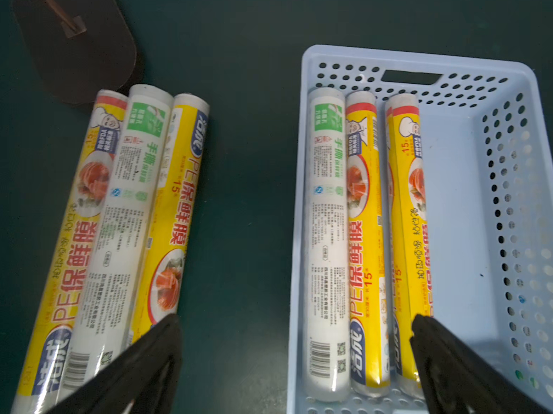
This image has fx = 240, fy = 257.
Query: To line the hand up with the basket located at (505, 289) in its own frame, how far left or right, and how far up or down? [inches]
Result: 9.1 in right, then 4.7 in down
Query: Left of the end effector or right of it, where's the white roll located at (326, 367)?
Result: right
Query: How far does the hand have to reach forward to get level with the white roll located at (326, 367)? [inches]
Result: about 2.5 in
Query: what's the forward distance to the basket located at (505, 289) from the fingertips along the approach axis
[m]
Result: about 0.131 m
